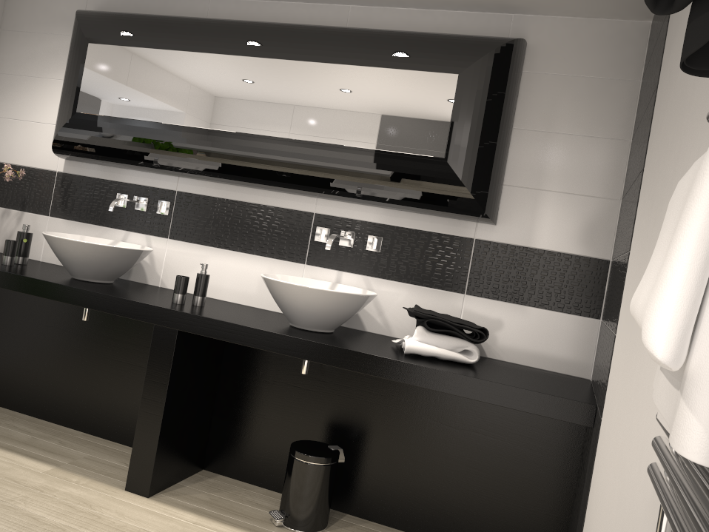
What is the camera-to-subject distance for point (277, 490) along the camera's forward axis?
330 centimetres

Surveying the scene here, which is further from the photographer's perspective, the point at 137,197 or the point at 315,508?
the point at 137,197

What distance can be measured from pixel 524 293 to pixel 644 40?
1300 mm

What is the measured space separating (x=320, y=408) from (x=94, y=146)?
193cm

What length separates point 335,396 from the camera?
10.6ft

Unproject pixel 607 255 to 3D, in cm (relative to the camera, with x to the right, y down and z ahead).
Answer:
(117, -5, 302)

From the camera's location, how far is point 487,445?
299 cm

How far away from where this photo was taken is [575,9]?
3.00m

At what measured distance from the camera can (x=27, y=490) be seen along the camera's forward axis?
2.86 m

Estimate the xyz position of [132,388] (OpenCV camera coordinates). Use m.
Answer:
(-1.20, 0.66, 3.57)

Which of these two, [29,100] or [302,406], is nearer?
[302,406]

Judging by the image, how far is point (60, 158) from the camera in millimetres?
3996

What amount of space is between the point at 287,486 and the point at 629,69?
2.46 metres

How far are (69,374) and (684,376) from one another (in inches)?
146

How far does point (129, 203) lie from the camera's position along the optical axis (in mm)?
3833

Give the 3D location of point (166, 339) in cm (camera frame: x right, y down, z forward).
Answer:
(-85, 33, 297)

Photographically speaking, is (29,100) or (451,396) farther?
(29,100)

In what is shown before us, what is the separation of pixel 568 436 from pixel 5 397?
309 cm

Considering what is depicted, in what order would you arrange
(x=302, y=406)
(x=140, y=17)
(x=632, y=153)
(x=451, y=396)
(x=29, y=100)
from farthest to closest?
(x=29, y=100), (x=140, y=17), (x=302, y=406), (x=451, y=396), (x=632, y=153)

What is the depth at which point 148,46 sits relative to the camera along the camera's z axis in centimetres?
352

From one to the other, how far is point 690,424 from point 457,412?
8.51 feet

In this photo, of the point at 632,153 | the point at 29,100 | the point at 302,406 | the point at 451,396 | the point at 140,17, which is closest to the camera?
the point at 632,153

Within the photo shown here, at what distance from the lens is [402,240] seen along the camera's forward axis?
3323 millimetres
